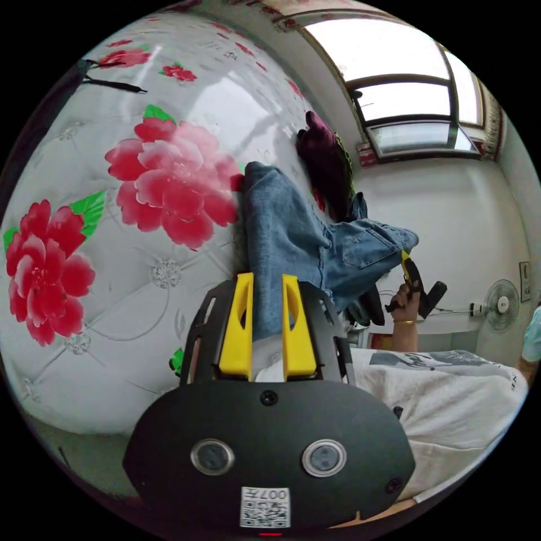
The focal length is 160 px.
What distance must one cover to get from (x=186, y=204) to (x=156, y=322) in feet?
0.487

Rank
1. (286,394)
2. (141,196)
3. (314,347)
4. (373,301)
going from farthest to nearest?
(373,301) → (141,196) → (314,347) → (286,394)

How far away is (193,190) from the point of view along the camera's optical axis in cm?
18.3

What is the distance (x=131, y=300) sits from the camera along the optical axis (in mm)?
124

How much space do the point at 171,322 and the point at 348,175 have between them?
29.94 inches

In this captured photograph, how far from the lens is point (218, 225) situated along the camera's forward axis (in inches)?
8.49

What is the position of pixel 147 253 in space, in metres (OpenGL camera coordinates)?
(-0.136, 0.025, -0.140)

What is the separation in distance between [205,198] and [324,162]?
54.0 cm

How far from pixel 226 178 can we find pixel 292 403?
28.9cm

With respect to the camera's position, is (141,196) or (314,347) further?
(141,196)

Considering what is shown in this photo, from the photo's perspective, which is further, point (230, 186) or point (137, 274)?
point (230, 186)

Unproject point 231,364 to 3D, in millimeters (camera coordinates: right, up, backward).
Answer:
(-18, -39, -62)

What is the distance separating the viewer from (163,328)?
0.149 metres

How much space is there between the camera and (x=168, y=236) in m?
0.159

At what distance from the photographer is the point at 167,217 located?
0.158 metres

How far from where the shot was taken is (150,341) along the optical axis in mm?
135

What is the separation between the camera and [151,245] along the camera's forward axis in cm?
14.3

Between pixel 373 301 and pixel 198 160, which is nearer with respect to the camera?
pixel 198 160

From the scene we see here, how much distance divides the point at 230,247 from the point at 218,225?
0.038m

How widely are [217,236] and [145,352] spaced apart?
174 mm

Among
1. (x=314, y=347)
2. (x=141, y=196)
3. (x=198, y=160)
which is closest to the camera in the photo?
(x=314, y=347)

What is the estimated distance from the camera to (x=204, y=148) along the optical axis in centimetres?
19.3

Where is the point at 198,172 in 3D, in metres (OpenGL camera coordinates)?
(-0.108, 0.152, -0.187)
